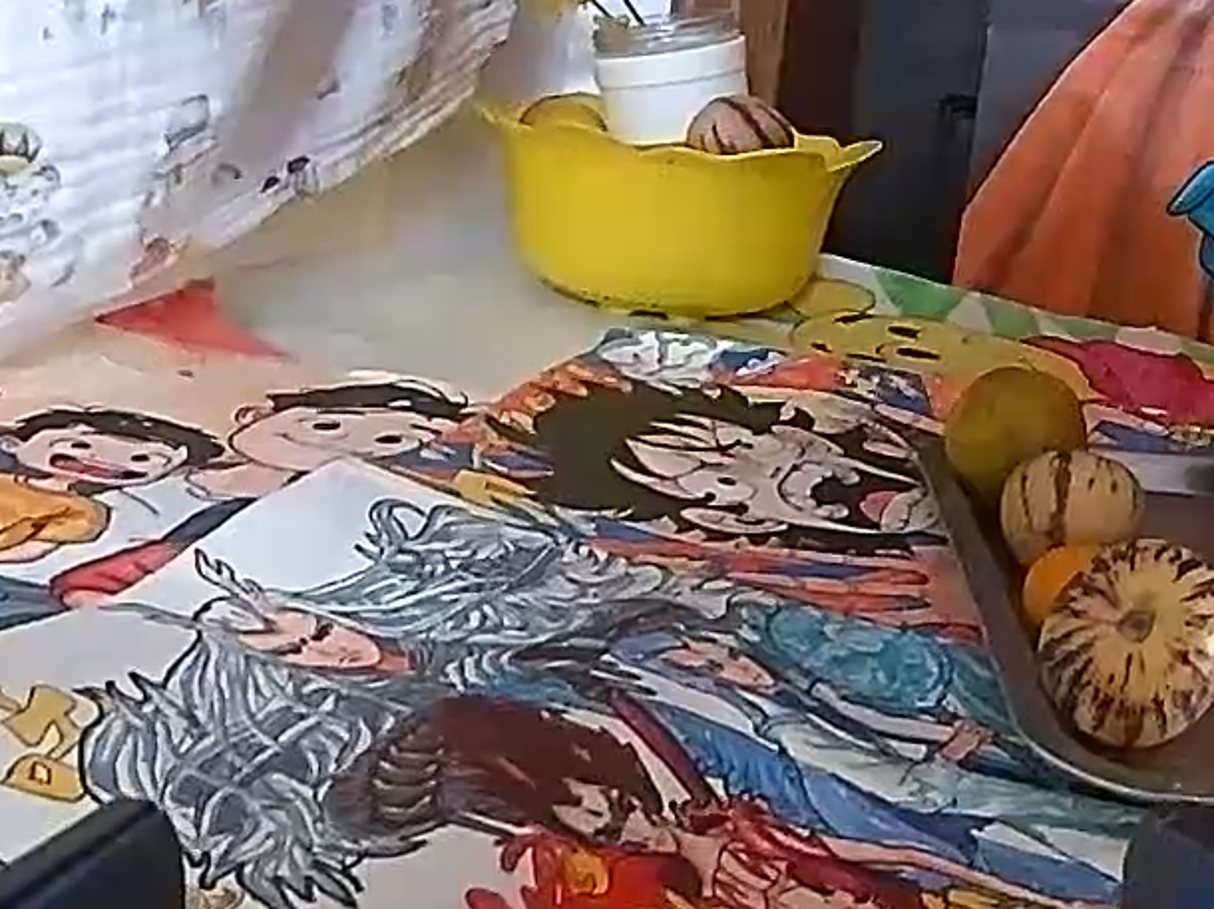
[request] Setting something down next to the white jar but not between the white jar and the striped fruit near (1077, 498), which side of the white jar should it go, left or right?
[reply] left
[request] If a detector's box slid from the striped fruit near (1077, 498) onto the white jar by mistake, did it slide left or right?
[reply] left
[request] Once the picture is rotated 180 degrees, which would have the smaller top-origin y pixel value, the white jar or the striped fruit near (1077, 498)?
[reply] the striped fruit
